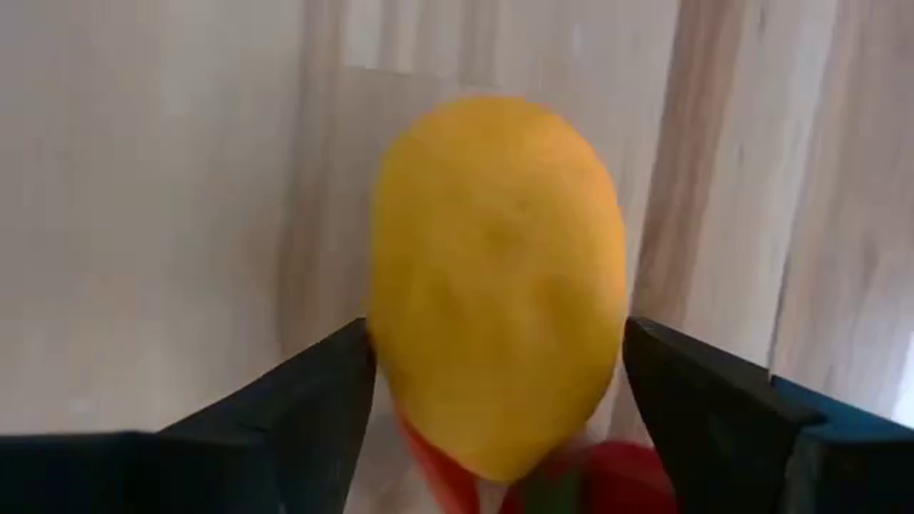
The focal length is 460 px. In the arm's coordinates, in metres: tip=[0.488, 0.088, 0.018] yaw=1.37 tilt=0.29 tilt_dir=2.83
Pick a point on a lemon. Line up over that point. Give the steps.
Lemon: at (497, 279)
Going straight down, the gripper lands at: (510, 335)
Gap right in the picture ≈ -0.005 m
Gap up in the picture ≈ 0.015 m
Picture right, in the arm's axes = (cos(yaw), sin(yaw)) = (cos(1.37), sin(1.37)) = (0.199, 0.980)
Picture up, in the arm's axes = (-sin(yaw), cos(yaw)) = (-0.980, 0.199)
Move = gap right × picture right + gap up × picture up = -0.005 × (0.199, 0.980) + 0.015 × (-0.980, 0.199) = (-0.016, -0.002) m
Goal = tip + move = (0.488, 0.088) + (-0.016, -0.002) = (0.472, 0.086) m
Distance to move = √((-0.016)² + (-0.002)²) = 0.016 m
Lined up before moving (within 0.02 m)? 0.016 < 0.02, so yes
